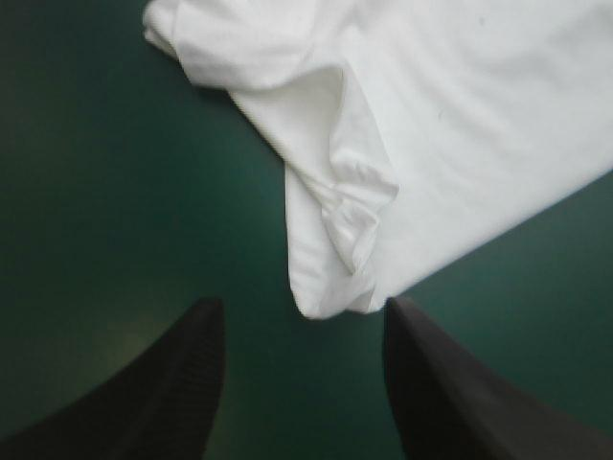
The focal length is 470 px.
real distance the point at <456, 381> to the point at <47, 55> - 363 millimeters.
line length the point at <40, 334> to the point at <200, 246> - 119 millimeters.
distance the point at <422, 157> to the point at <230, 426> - 212 millimeters.
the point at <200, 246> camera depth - 316 millimeters.
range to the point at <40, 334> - 314 millimeters.
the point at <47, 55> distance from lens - 343 millimeters.
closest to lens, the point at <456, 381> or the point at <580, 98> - The point at <456, 381>.
